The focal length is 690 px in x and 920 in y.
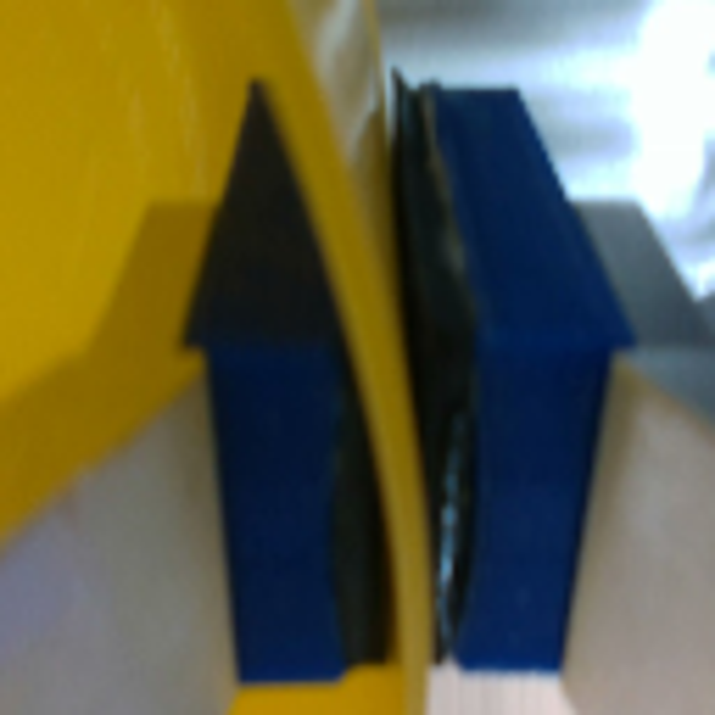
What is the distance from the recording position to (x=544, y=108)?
0.160m

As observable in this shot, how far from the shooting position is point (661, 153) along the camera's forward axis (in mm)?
160

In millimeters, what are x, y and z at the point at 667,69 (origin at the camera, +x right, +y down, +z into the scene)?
(70, -48, 157)

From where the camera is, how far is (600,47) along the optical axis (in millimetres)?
157

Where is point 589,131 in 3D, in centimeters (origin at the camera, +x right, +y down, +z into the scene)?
(5.3, -3.9, 16.0)

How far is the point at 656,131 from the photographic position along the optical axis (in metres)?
0.159

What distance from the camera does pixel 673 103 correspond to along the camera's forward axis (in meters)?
0.158

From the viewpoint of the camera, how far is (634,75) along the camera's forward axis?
0.157m

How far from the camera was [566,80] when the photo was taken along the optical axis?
0.158 m

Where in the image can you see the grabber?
(393, 421)

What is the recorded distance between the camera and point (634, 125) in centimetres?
15.9
